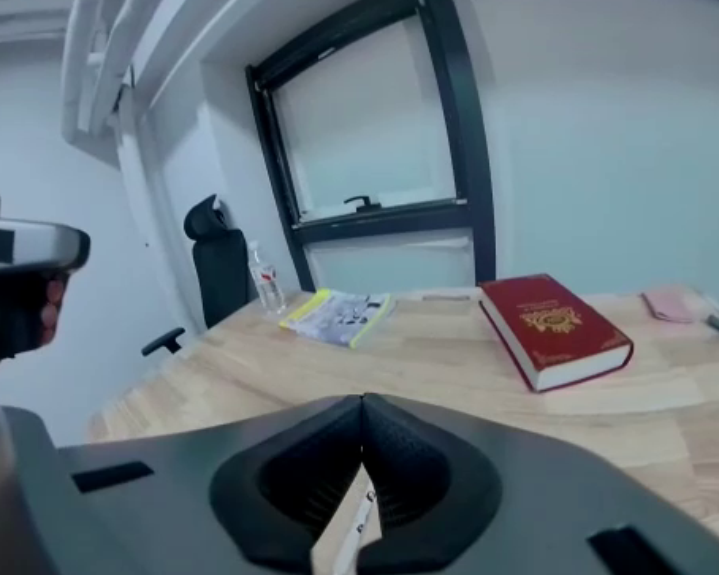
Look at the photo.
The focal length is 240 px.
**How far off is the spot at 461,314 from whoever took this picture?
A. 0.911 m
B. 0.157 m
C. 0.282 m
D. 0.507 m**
D.

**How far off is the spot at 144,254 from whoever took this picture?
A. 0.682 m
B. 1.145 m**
B.

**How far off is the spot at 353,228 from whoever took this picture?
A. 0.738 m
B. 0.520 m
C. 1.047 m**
C.

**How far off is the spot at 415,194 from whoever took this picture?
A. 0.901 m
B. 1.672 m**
A.

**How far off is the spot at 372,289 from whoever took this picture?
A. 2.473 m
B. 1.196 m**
B.

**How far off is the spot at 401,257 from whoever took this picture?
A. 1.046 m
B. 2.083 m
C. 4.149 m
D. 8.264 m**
A.

